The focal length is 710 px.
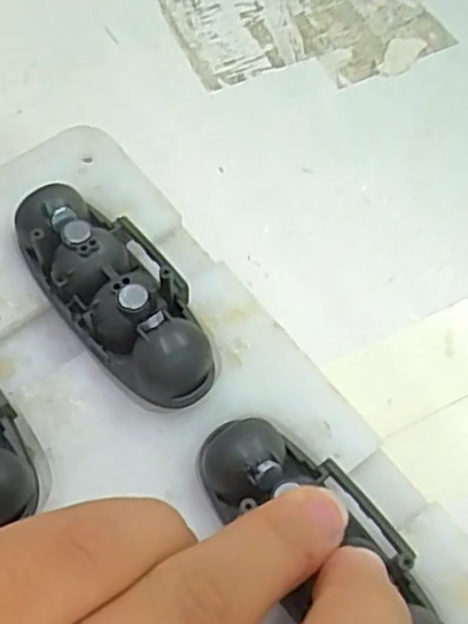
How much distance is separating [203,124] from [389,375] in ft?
0.310

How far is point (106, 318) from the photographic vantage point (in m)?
0.155

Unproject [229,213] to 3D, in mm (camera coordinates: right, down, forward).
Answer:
(-1, -28, 205)

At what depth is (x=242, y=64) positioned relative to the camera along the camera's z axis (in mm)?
230

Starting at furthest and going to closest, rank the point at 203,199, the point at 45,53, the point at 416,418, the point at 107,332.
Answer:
the point at 45,53 → the point at 203,199 → the point at 416,418 → the point at 107,332

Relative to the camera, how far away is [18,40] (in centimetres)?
22.6

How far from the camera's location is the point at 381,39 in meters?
0.238

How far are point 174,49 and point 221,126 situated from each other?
34mm

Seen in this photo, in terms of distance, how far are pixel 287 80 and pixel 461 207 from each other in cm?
6.8

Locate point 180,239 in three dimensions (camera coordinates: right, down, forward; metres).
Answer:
(-0.014, -0.019, 0.180)

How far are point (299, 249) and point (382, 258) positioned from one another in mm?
23

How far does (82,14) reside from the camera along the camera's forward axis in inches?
9.17

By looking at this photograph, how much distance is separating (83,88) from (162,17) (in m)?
0.038

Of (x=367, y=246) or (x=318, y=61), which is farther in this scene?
(x=318, y=61)

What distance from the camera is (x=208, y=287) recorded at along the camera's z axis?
171mm

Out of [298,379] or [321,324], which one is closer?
[298,379]

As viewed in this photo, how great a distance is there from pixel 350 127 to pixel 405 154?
1.9 centimetres

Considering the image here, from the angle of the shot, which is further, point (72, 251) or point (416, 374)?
point (416, 374)

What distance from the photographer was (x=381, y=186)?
21.2cm

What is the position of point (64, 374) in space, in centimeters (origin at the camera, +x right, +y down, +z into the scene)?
(-3.9, 1.4, 15.8)

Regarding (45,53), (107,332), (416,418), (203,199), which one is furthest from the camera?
(45,53)

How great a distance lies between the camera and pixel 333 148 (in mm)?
217

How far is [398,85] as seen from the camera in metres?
0.231
